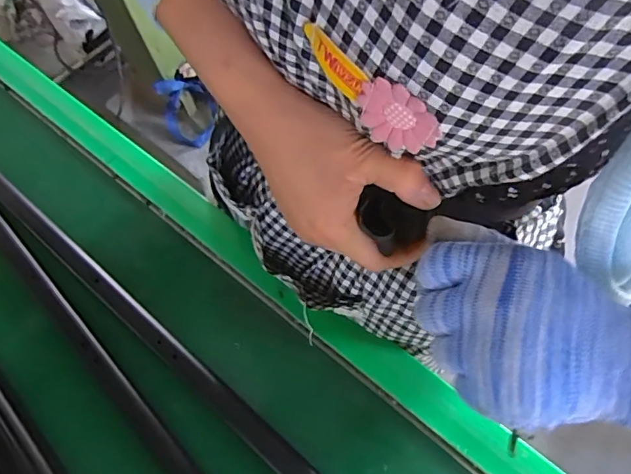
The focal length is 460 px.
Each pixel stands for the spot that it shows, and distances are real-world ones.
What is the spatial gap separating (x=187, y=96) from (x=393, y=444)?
4.386 feet

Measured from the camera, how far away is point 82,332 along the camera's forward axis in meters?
0.45

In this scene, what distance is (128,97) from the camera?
1.56 metres

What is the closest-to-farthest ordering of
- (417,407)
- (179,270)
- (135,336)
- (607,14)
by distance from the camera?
(607,14)
(417,407)
(135,336)
(179,270)

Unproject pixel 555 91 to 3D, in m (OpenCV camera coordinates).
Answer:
(0.090, -0.053, 0.173)

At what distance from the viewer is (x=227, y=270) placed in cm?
48.5

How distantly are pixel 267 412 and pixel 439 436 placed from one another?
0.499 feet

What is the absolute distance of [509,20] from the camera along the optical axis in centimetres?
16.0

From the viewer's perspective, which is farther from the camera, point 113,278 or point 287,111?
point 113,278

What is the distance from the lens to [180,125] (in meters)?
1.51

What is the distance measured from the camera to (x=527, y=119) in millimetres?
186

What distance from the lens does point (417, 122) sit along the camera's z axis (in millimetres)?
202

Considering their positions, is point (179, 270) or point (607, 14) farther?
point (179, 270)

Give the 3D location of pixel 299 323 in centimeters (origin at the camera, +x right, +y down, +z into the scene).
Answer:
(-1.4, 8.6, 44.7)

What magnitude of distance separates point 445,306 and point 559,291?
5.3 cm

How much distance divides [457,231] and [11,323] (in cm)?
43.5

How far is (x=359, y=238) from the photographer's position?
11.06 inches

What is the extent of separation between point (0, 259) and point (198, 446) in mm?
293

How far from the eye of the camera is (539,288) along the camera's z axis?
0.21 meters

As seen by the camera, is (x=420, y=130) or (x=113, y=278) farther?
(x=113, y=278)

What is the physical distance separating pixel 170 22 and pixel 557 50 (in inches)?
8.74

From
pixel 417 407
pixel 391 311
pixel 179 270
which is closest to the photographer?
pixel 391 311

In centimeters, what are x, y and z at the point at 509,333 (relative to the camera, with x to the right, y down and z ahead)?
(8.9, 4.5, 20.3)
